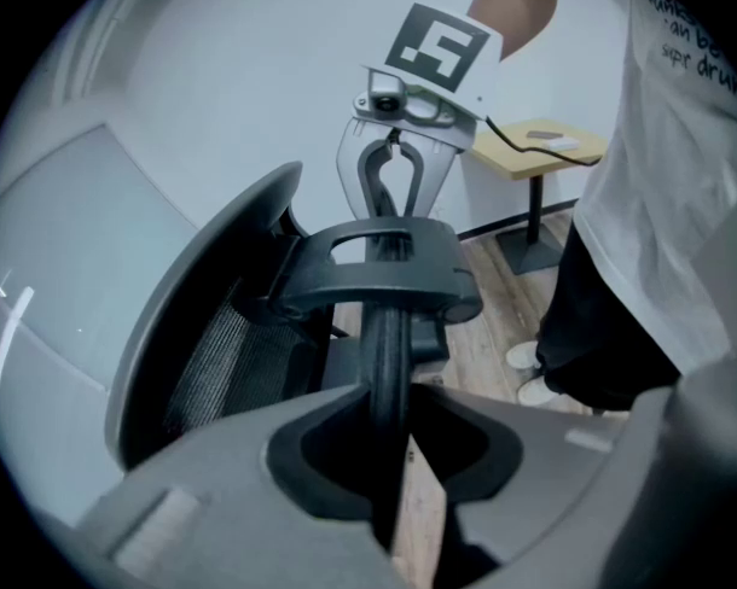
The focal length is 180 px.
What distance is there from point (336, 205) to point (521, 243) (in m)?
1.39

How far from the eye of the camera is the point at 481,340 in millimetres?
933

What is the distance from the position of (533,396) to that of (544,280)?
72.1cm

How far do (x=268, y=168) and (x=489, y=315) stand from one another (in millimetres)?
1713

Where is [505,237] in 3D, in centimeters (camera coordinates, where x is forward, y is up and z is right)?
(118.0, 46.1, 106.9)

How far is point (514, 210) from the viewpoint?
112.6cm

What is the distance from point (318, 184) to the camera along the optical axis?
3.629 ft

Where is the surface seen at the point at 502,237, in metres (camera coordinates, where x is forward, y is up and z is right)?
(1.200, 0.464, 1.049)

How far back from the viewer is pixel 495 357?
0.84 m

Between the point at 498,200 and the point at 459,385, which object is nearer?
the point at 459,385

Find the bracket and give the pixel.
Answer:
(376,272)

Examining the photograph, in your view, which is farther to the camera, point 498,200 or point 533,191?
point 498,200

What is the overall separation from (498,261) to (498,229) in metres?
0.35

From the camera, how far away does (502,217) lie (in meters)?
1.19

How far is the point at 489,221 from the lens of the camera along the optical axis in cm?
124.3

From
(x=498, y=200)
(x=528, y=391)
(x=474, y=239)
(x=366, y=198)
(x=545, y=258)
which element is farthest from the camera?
(x=474, y=239)

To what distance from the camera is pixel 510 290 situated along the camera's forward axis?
981mm

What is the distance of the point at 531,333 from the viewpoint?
2.579 feet
